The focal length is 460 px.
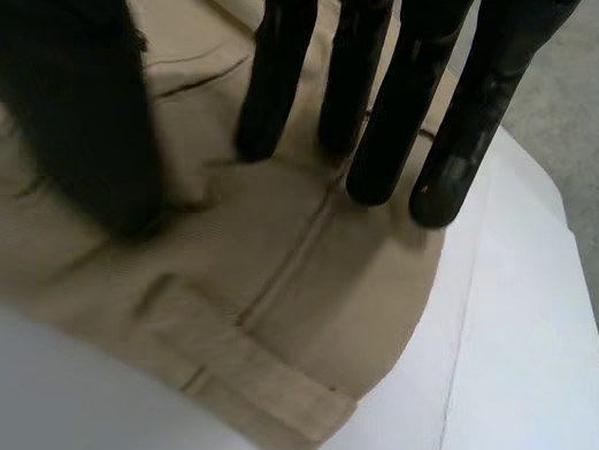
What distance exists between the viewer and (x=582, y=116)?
23.07 inches

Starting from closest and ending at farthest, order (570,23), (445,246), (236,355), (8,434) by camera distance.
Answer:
(8,434) < (236,355) < (445,246) < (570,23)

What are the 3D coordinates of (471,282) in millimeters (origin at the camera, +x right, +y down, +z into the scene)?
(99, 33, 261)

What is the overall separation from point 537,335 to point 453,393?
11.3cm

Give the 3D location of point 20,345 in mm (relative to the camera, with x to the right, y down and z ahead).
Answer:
(-65, 28, 103)

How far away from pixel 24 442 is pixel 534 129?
0.664 m

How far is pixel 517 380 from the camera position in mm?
229

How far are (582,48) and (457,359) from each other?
20.56 inches

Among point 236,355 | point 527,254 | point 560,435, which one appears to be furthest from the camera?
point 527,254

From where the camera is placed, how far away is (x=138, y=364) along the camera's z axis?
0.380 feet

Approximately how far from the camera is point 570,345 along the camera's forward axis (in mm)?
294

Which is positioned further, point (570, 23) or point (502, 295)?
point (570, 23)

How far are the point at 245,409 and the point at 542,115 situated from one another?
2.018 feet

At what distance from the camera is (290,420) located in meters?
0.132

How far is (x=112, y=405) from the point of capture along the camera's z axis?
10.7 centimetres

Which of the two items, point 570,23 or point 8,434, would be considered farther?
point 570,23

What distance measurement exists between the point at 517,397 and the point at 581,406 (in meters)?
0.065

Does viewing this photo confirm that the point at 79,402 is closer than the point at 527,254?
Yes

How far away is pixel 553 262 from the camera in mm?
374

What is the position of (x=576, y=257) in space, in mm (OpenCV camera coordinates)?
(260, 30, 428)

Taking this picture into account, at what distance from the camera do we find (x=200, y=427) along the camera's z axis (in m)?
0.117

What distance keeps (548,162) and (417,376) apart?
550mm

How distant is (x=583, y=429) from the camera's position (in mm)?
240
